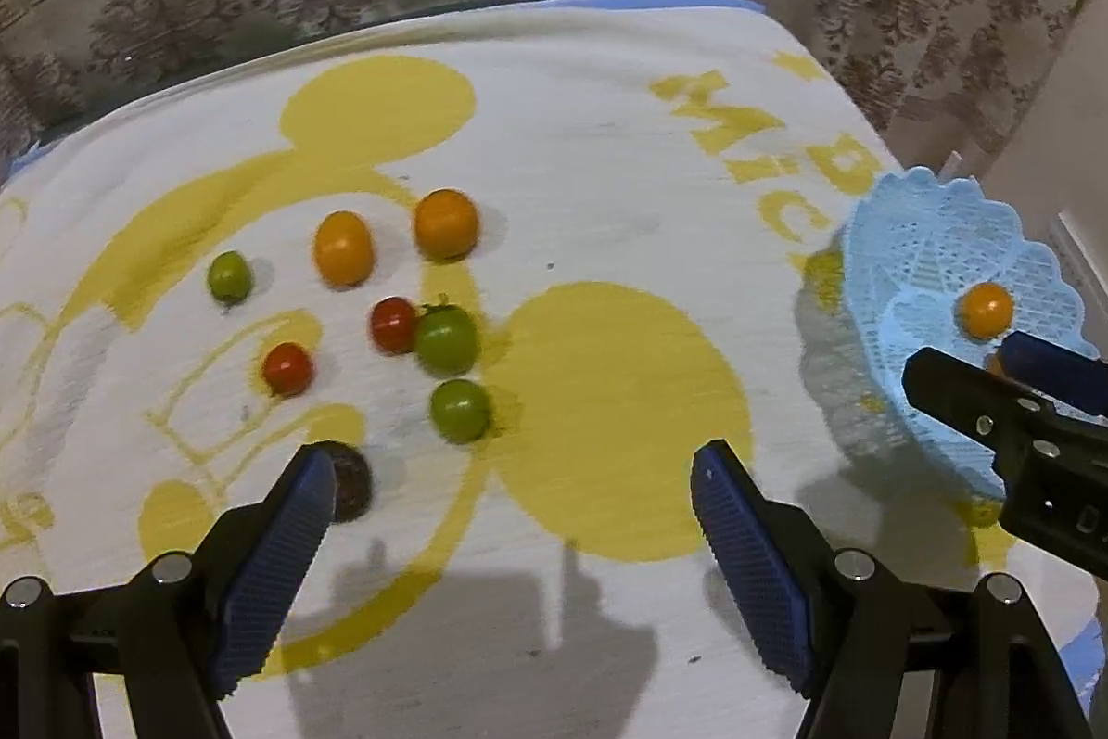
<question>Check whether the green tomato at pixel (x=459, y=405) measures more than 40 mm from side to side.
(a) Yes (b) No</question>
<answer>b</answer>
